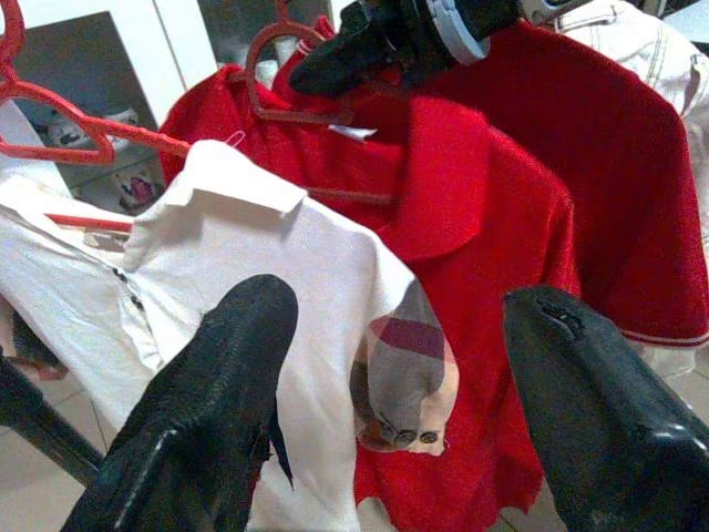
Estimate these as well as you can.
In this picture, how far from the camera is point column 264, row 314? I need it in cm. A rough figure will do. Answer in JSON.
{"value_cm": 8}
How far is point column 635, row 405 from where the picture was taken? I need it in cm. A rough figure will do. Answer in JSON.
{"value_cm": 6}
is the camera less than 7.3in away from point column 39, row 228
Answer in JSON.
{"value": false}
